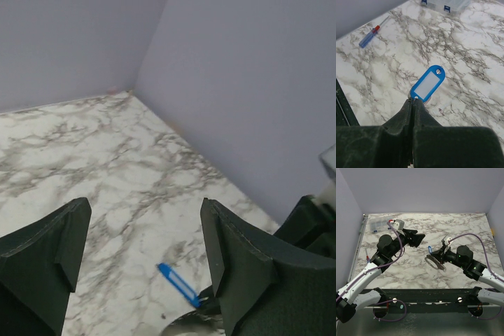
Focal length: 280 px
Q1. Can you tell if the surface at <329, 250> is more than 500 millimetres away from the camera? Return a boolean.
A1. false

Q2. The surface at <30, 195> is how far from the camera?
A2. about 513 millimetres

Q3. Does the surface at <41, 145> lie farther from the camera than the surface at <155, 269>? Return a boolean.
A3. true

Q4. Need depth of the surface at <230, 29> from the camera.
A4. about 722 millimetres

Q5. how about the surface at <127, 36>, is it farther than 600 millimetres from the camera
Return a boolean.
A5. true

